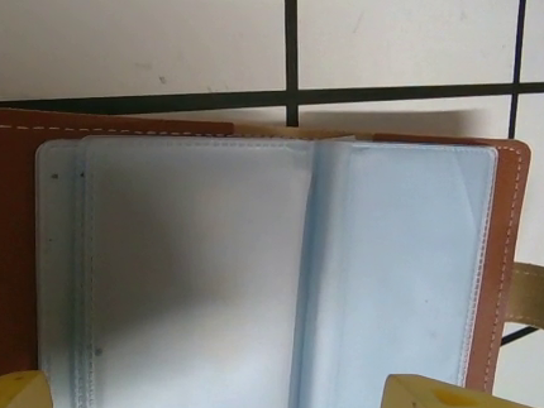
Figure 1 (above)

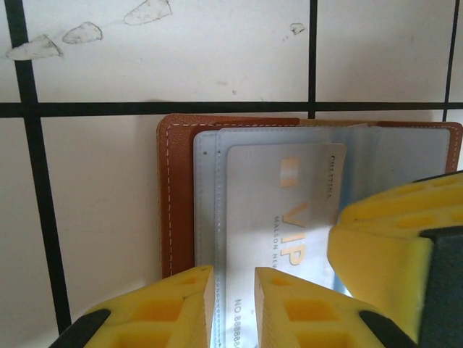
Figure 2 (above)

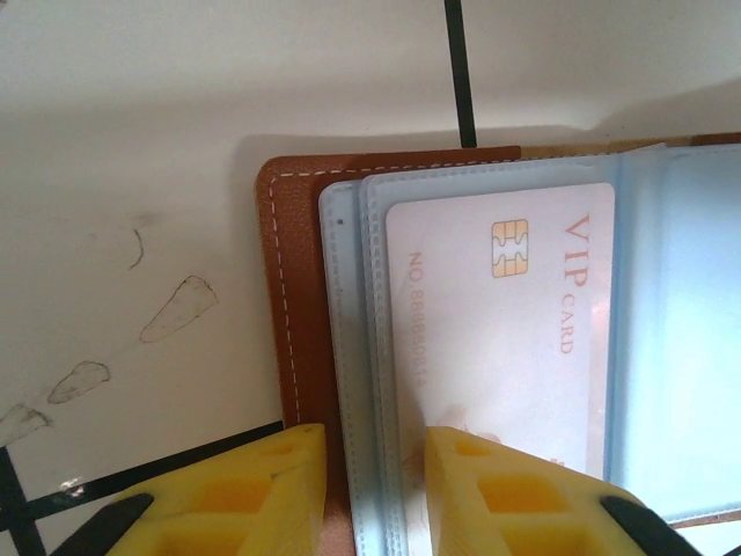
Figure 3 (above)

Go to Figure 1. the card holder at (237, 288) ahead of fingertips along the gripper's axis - 0.022 metres
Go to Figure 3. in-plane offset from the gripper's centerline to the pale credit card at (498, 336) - Right by 0.025 metres and up by 0.020 metres
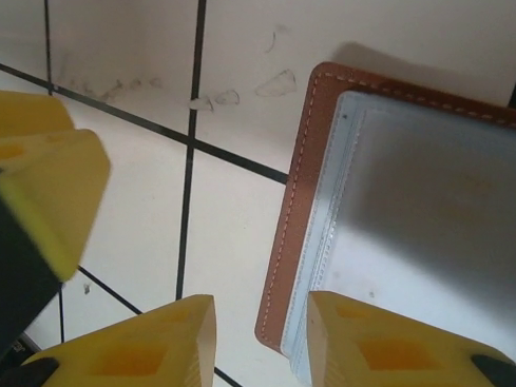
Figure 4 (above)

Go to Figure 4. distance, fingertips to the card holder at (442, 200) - 0.051 metres
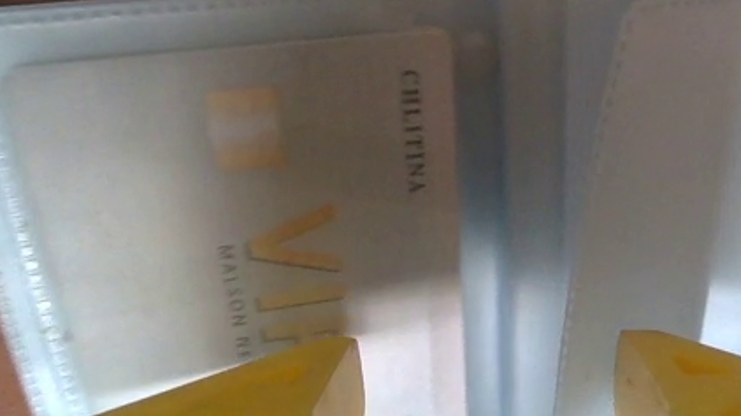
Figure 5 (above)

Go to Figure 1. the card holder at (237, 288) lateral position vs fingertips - Right by 0.005 metres
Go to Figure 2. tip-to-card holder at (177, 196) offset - Left by 0.019 metres, up by 0.025 metres and forward by 0.012 metres
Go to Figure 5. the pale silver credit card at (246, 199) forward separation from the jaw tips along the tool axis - 0.013 metres
